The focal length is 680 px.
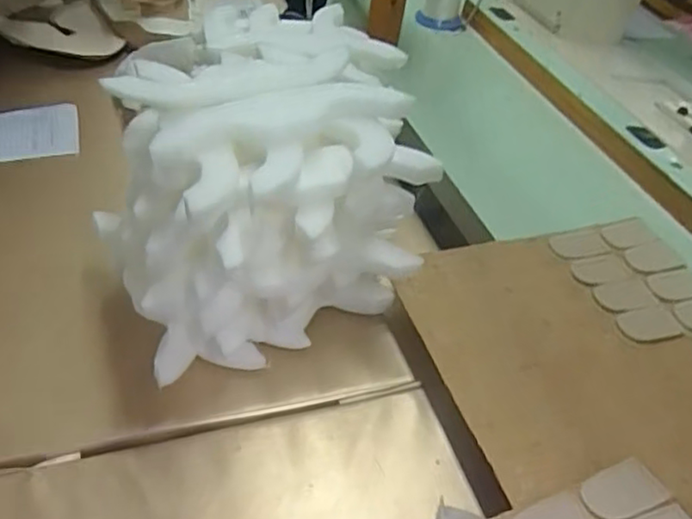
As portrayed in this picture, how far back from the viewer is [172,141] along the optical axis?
1.551 feet

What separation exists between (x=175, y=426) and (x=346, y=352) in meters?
0.154

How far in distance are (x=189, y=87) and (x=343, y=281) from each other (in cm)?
19.6

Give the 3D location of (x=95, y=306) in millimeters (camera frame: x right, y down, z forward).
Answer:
(-226, 43, 588)

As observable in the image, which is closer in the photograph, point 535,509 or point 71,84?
point 535,509

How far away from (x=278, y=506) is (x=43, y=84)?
0.691 meters

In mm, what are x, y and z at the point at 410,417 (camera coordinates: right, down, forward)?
(48, 123, 532)

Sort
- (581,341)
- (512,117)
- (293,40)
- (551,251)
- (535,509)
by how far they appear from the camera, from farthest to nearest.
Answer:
1. (512,117)
2. (293,40)
3. (551,251)
4. (581,341)
5. (535,509)

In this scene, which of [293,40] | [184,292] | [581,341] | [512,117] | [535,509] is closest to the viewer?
[535,509]

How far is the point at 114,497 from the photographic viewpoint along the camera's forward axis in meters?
0.453

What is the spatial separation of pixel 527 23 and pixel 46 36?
0.666 metres

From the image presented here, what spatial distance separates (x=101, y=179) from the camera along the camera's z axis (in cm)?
71.5

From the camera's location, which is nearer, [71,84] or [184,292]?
[184,292]

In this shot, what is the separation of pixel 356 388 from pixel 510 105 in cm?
49.3

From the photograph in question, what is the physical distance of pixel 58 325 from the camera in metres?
0.574

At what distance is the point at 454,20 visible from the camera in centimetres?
98.9

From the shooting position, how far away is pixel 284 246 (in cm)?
52.1

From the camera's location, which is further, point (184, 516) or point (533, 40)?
point (533, 40)

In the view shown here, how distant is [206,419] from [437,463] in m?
0.176

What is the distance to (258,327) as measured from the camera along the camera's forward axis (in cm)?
53.3

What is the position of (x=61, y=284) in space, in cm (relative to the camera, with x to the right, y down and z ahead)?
(-26.8, 2.4, 61.0)

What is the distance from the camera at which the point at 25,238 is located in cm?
65.9

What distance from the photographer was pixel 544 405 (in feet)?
1.693
